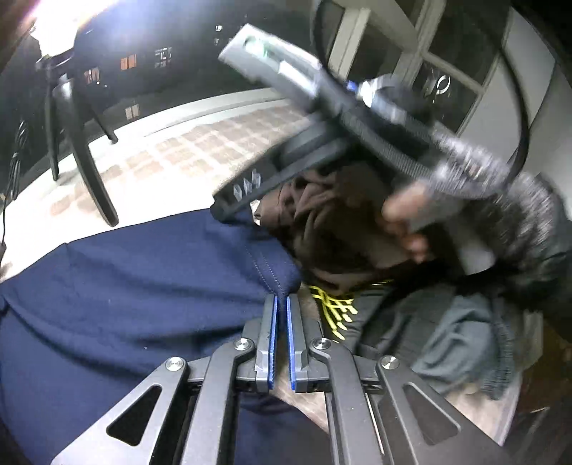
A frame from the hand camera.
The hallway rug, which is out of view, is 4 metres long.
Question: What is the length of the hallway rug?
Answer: The hallway rug is 4 metres long.

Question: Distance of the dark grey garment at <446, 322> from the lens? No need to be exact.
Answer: 11 cm.

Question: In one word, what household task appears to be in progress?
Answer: Laundry

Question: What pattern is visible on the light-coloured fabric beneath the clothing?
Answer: A checked pattern

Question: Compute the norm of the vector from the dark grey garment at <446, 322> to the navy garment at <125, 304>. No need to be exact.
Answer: 21 cm.

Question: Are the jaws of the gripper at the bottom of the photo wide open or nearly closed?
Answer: Nearly closed

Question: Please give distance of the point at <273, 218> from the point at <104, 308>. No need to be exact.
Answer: 14 cm.

